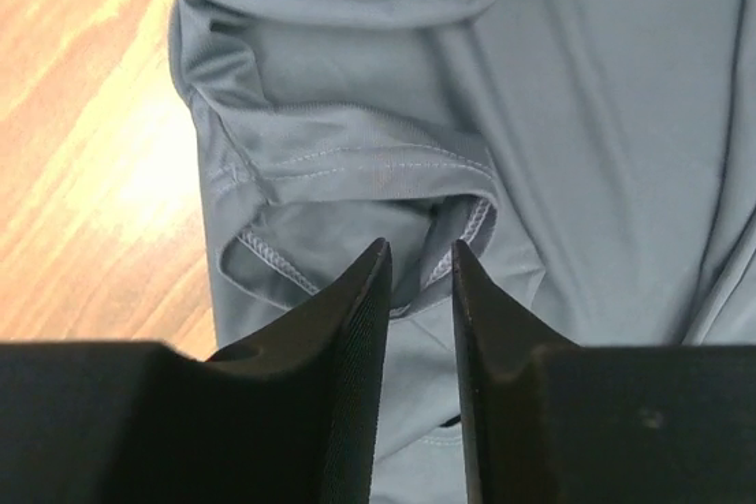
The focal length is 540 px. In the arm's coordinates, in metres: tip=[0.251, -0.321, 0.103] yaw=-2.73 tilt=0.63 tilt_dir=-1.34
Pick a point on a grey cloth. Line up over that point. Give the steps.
Grey cloth: at (588, 63)
Where the gripper would land: (407, 205)
Error right in the image ≈ 0.081 m
Error up in the image ≈ 0.048 m
Image right, in the arm's axes = (cos(yaw), sin(yaw)) = (cos(-2.73), sin(-2.73)) = (-0.916, -0.400)
Image up, in the arm's axes = (-sin(yaw), cos(yaw)) = (0.400, -0.916)
Move = error right × image right + error up × image up = 0.081 × (-0.916, -0.400) + 0.048 × (0.400, -0.916) = (-0.055, -0.076) m
New position = tip + move = (0.251, -0.321) + (-0.055, -0.076) = (0.196, -0.397) m
Length of the move = √((-0.055)² + (-0.076)²) = 0.094 m
Lined up before moving (within 0.02 m)? 0.094 ≥ 0.02, so no
